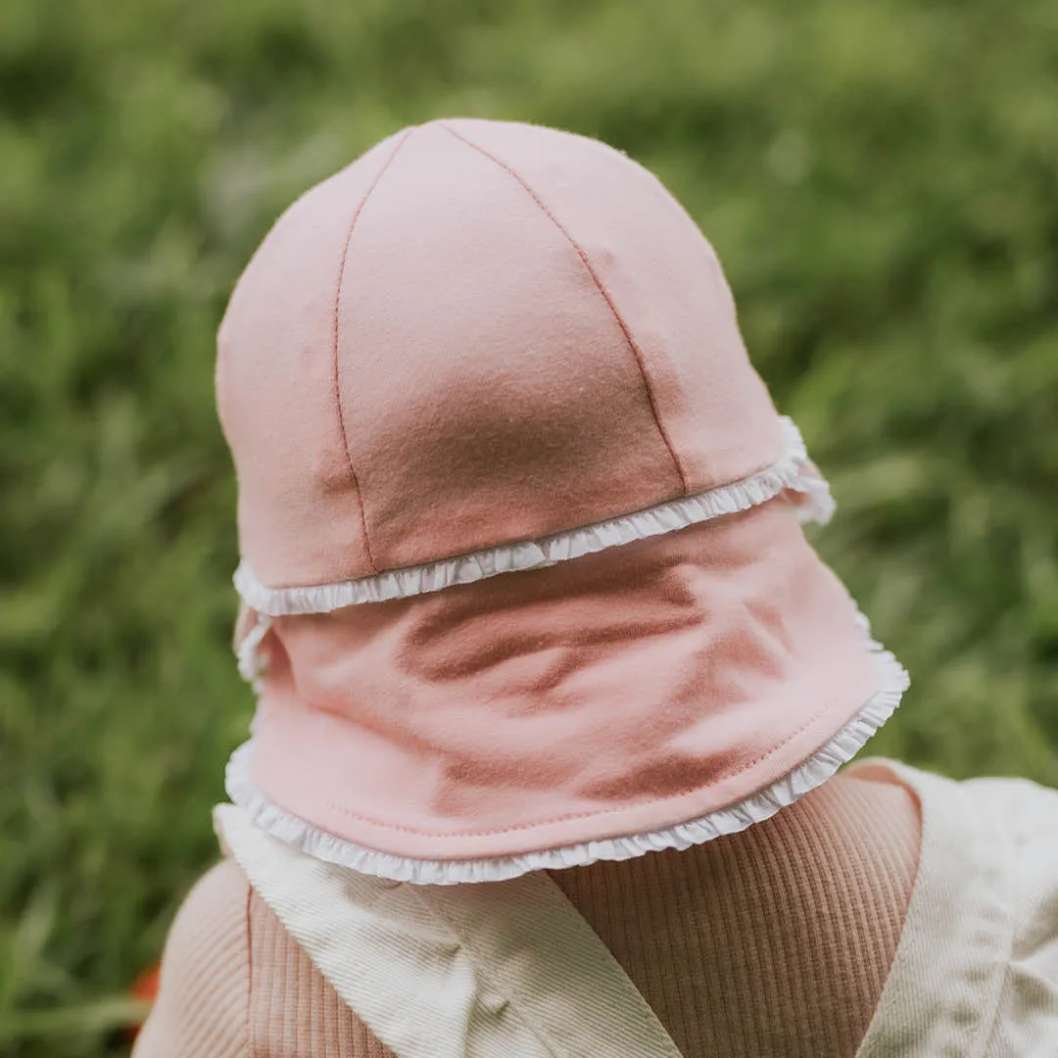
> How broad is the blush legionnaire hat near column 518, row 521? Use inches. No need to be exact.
7 in
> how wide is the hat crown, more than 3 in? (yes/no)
yes
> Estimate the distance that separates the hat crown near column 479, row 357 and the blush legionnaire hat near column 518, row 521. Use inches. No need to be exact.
2 in
